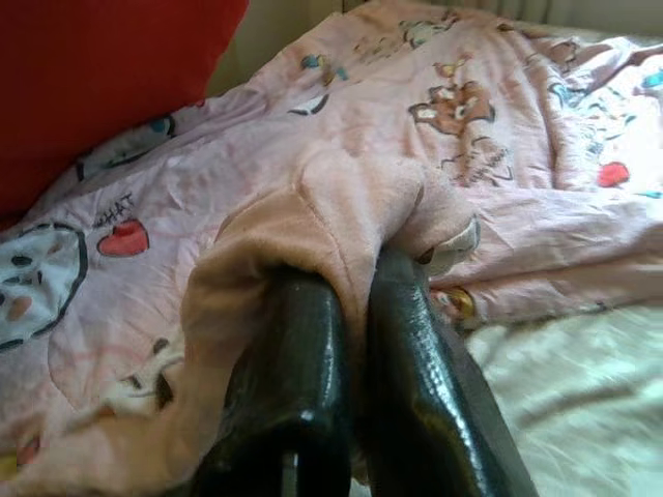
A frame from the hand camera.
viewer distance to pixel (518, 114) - 77.0 cm
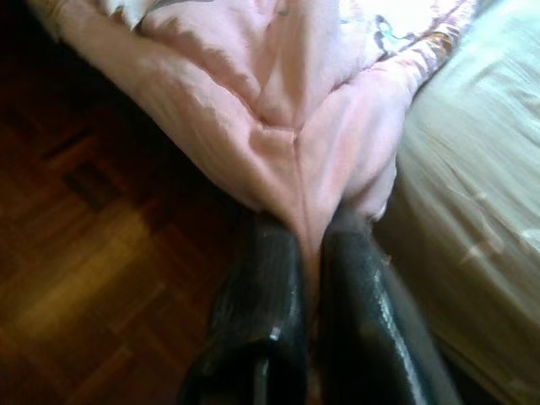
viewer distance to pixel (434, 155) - 44.2 cm
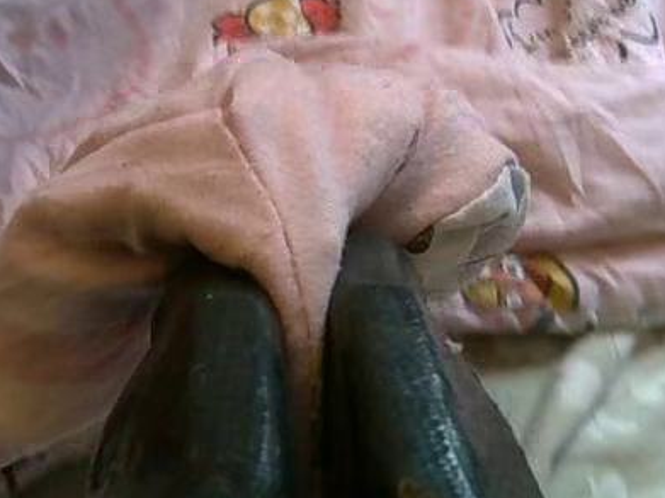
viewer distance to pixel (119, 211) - 8.1 cm
